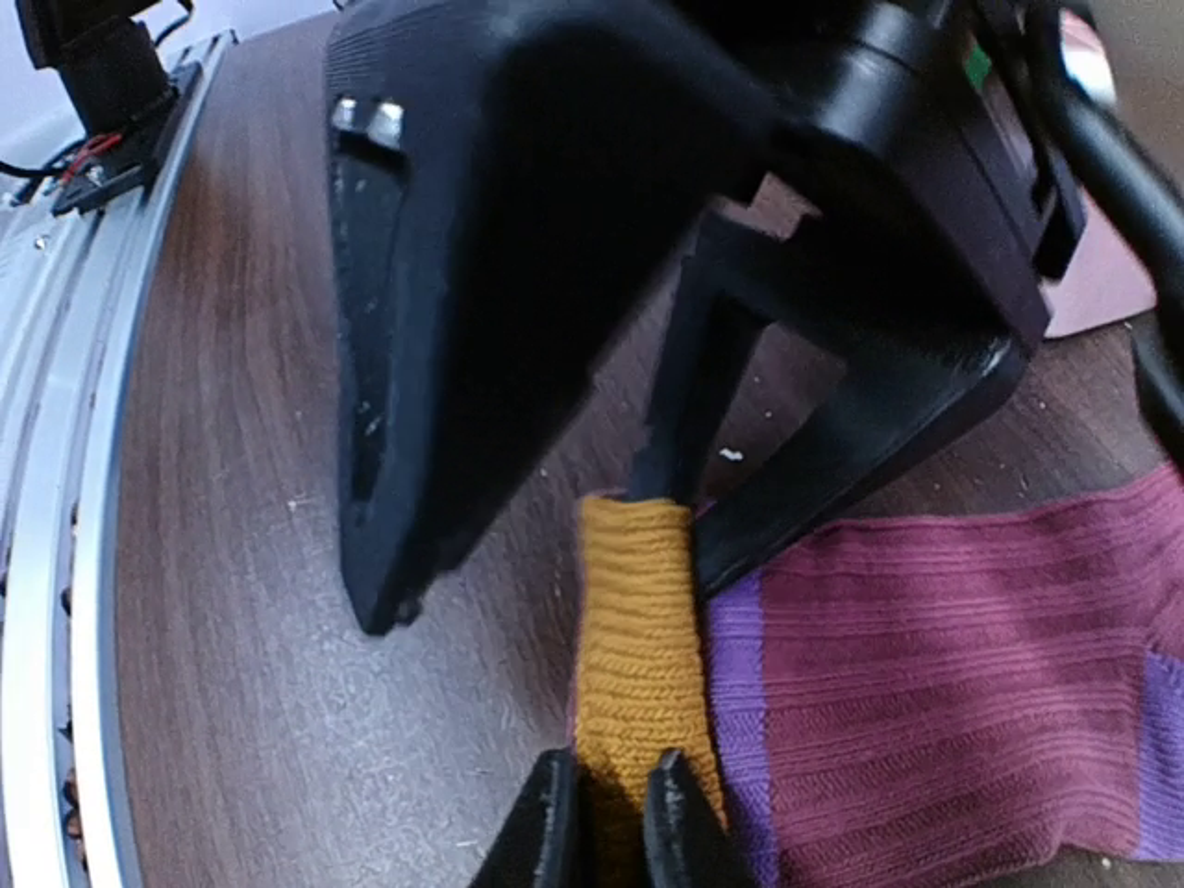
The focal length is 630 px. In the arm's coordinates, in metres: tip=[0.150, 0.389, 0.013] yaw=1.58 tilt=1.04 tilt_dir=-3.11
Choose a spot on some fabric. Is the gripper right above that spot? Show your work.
Fabric: pixel (639, 666)
Where the gripper would land: (611, 776)
Error right in the image ≈ 0.005 m
Error up in the image ≈ 0.018 m
Image right, in the arm's axes = (cos(yaw), sin(yaw)) = (cos(1.58), sin(1.58)) = (-0.009, 1.000)
Image up, in the arm's axes = (-sin(yaw), cos(yaw)) = (-1.000, -0.009)
Move = error right × image right + error up × image up = 0.005 × (-0.009, 1.000) + 0.018 × (-1.000, -0.009) = (-0.018, 0.005) m
Goal = tip + move = (0.150, 0.389) + (-0.018, 0.005) = (0.132, 0.394) m
Distance to move = √((-0.018)² + 0.005²) = 0.019 m
Lined up (within 0.02 m)? 0.019 < 0.02, so yes
